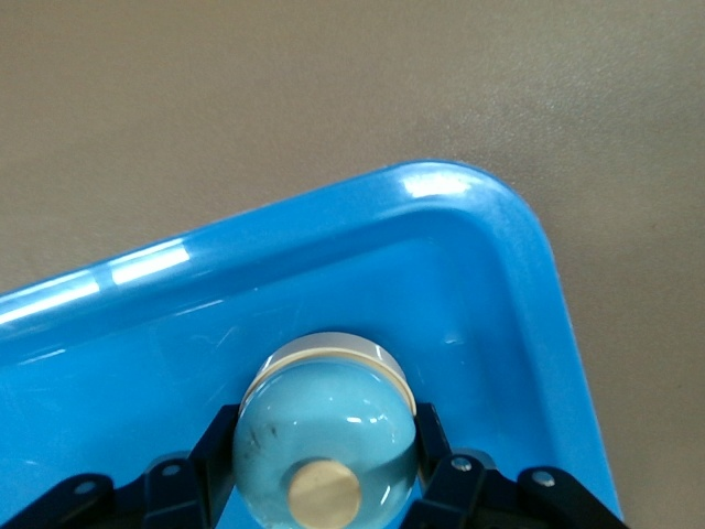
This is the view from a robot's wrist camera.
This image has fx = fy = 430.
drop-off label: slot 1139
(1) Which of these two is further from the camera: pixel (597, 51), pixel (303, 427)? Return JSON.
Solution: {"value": "pixel (597, 51)"}
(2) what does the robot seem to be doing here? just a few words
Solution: picking up or placing a dome-shaped object
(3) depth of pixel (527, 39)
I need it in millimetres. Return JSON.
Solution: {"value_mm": 146}
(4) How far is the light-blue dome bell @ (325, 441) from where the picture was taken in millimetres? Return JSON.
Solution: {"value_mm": 118}
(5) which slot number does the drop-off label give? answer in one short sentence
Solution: the drop-off label says slot 1139.
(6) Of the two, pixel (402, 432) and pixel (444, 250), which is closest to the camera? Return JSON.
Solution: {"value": "pixel (402, 432)"}
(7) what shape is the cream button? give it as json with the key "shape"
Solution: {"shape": "round"}
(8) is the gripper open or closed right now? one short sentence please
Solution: it's partly open, with the light-blue object between its fingers.
